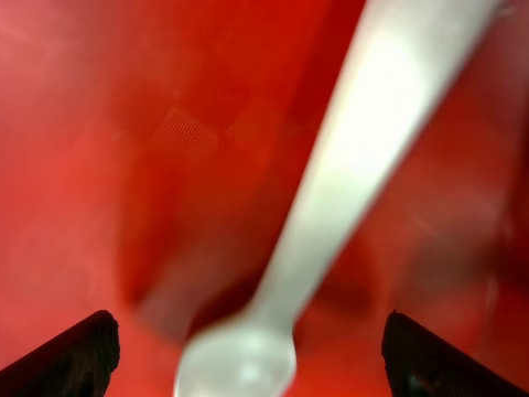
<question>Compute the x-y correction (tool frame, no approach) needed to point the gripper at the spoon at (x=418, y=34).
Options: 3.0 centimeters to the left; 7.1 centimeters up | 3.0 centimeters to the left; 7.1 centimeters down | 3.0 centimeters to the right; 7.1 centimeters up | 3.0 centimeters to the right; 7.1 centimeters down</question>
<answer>3.0 centimeters to the right; 7.1 centimeters up</answer>
